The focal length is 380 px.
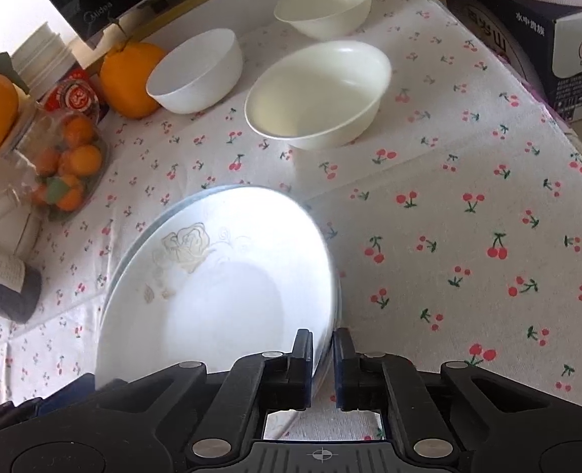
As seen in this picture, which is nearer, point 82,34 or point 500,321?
point 500,321

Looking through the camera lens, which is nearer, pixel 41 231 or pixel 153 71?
pixel 153 71

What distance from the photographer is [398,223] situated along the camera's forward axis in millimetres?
232

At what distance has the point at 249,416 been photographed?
0.067m

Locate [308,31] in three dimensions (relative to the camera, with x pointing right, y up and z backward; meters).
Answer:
(0.014, 0.212, -0.350)

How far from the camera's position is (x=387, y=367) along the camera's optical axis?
3.43 inches

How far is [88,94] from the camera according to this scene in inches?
16.60

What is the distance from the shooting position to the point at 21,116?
31.6cm

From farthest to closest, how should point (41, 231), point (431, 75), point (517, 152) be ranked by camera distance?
point (41, 231) → point (431, 75) → point (517, 152)

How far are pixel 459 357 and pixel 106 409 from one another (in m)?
0.173

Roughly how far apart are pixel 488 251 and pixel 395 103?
0.485 feet

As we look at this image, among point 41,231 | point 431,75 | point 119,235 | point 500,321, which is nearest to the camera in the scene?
point 500,321

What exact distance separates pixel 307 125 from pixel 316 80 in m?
0.041

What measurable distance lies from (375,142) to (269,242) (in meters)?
0.131

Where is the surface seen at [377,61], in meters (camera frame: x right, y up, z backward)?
(0.063, 0.133, -0.258)

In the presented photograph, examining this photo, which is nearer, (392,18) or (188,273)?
(188,273)

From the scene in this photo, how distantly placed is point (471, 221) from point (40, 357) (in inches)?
16.02

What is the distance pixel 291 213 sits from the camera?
18.2 cm

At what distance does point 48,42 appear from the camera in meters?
0.357

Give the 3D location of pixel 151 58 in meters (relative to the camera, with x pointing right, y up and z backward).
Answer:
(-0.165, 0.205, -0.384)

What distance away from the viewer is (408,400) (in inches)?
2.71

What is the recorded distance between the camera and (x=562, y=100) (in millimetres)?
481

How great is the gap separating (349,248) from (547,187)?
13.7cm
